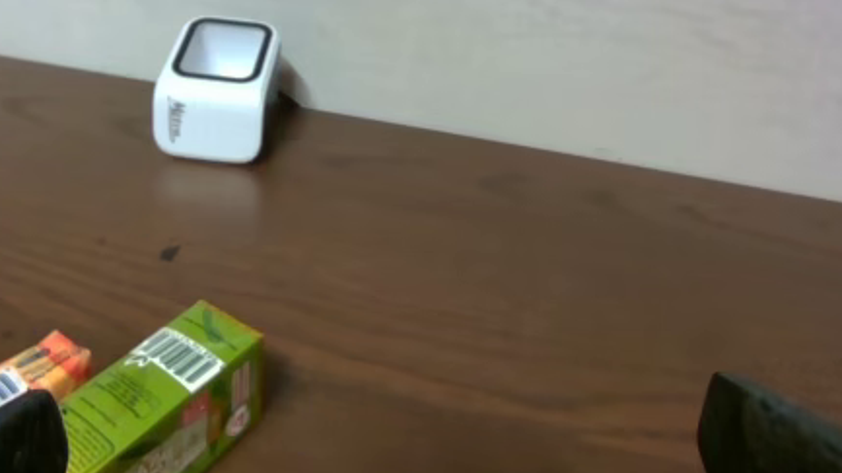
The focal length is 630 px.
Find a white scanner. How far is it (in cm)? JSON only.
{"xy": [216, 76], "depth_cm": 48.7}
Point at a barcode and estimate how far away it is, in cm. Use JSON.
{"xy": [177, 355], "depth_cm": 24.5}
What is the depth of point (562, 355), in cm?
35.2
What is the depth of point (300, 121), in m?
0.586
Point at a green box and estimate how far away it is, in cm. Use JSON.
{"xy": [162, 413], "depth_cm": 22.1}
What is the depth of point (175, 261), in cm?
39.3
